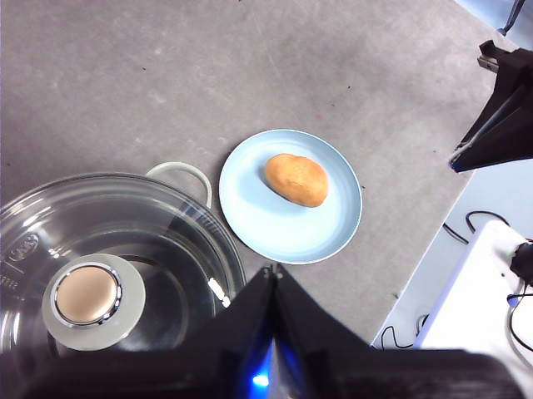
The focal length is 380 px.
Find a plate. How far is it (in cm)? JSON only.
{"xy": [287, 232], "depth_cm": 51.0}
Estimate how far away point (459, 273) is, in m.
0.555
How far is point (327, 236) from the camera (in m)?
0.519
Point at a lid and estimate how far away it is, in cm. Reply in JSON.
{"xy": [165, 269], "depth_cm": 38.9}
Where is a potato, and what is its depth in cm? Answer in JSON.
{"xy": [296, 178], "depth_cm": 48.1}
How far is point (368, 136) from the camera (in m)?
0.601
